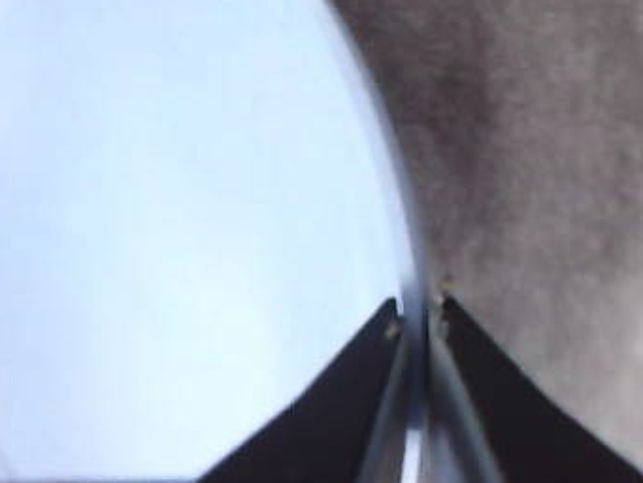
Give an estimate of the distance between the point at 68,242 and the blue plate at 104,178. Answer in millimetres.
about 21 millimetres
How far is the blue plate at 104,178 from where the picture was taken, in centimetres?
about 20.3 centimetres
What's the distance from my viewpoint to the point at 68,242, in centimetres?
about 21.4 centimetres
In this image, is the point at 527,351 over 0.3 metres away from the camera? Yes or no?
no
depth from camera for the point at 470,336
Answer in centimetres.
about 11.4 centimetres
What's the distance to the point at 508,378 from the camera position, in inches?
about 4.0 inches
